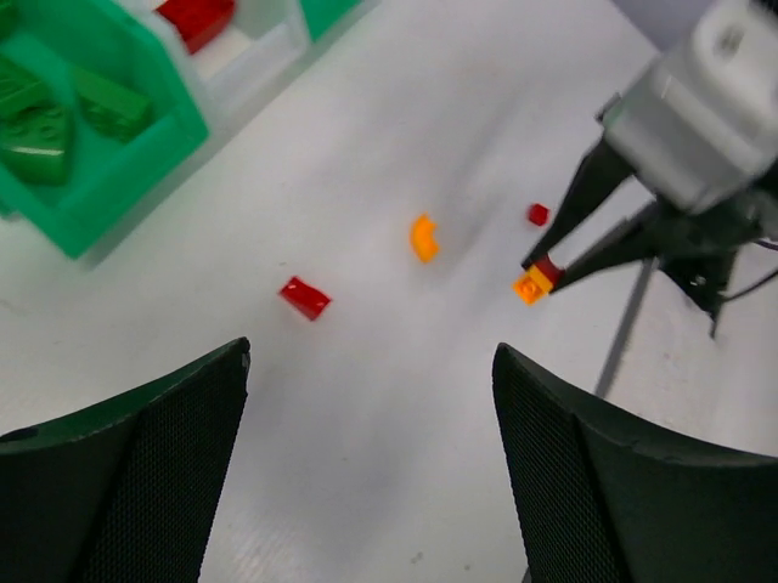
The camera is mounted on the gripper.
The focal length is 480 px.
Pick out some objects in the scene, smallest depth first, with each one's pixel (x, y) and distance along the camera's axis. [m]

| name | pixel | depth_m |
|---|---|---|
| green plastic bin | [108, 177] | 0.270 |
| green lego brick | [35, 143] | 0.279 |
| green lego brick | [114, 111] | 0.291 |
| white plastic bin | [238, 72] | 0.327 |
| orange curved lego piece | [422, 241] | 0.386 |

